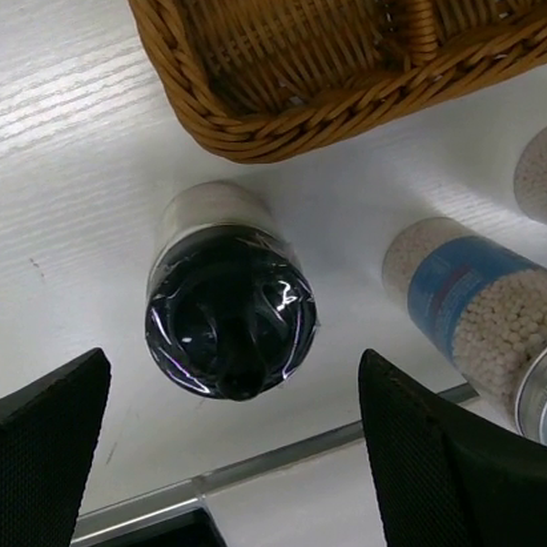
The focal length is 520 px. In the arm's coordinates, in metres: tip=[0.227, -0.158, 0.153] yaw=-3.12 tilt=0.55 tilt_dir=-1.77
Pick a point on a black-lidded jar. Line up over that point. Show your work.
Black-lidded jar: pixel (232, 310)
Spot straight below the gripper: (223, 319)
Gap right in the picture ≈ 0.003 m
Gap up in the picture ≈ 0.002 m
Picture right, in the arm's axes = (cos(yaw), sin(yaw)) = (cos(-3.12), sin(-3.12)) = (-1.000, -0.022)
Picture up, in the arm's axes = (-sin(yaw), cos(yaw)) = (0.022, -1.000)
Move = gap right × picture right + gap up × picture up = 0.003 × (-1.000, -0.022) + 0.002 × (0.022, -1.000) = (-0.003, -0.002) m
Goal = tip + move = (0.227, -0.158) + (-0.003, -0.002) = (0.224, -0.160) m
Length of the move = √((-0.003)² + (-0.002)²) = 0.004 m
Lined up before moving (within 0.02 m)? 0.004 < 0.02, so yes
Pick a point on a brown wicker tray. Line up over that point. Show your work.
Brown wicker tray: pixel (280, 65)
Spot straight below the gripper: (223, 319)
Gap right in the picture ≈ 0.037 m
Gap up in the picture ≈ 0.084 m
Picture right, in the arm's axes = (cos(yaw), sin(yaw)) = (cos(-3.12), sin(-3.12)) = (-1.000, -0.022)
Picture up, in the arm's axes = (-sin(yaw), cos(yaw)) = (0.022, -1.000)
Move = gap right × picture right + gap up × picture up = 0.037 × (-1.000, -0.022) + 0.084 × (0.022, -1.000) = (-0.035, -0.085) m
Goal = tip + move = (0.227, -0.158) + (-0.035, -0.085) = (0.192, -0.243) m
Length of the move = √((-0.035)² + (-0.085)²) = 0.092 m
Lined up before moving (within 0.02 m)? 0.092 ≥ 0.02, so no
